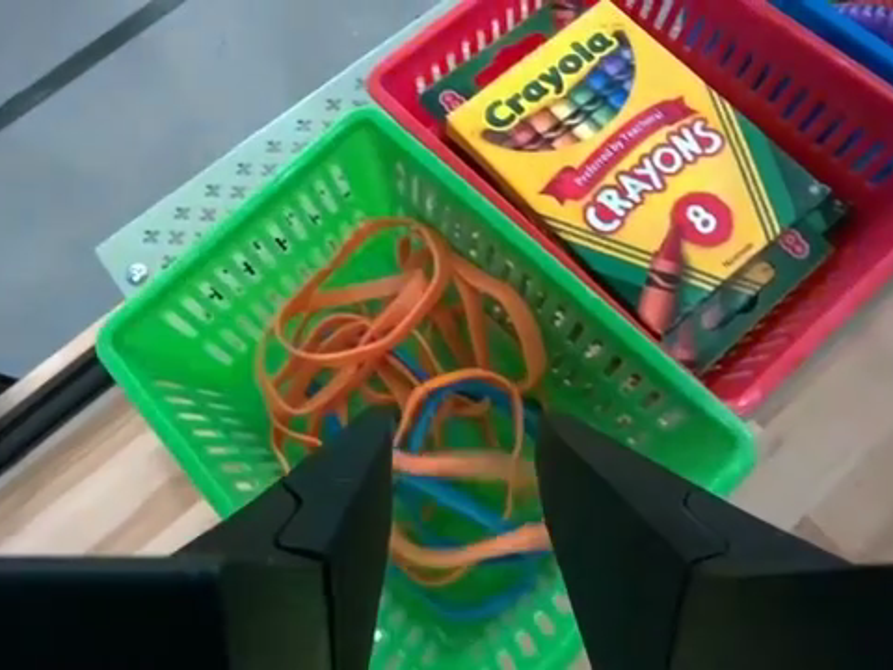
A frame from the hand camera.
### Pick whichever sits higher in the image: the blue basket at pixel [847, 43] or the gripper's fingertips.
the blue basket at pixel [847, 43]

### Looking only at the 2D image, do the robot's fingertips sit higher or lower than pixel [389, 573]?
higher

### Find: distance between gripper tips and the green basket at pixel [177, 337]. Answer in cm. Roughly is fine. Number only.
12

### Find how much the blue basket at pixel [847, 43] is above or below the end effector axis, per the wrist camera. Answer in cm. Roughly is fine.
up 8

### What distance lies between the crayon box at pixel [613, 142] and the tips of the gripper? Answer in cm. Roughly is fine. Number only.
12

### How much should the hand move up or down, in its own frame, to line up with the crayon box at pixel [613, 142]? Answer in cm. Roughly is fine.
up 5

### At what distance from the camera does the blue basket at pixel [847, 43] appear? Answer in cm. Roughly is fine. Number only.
18

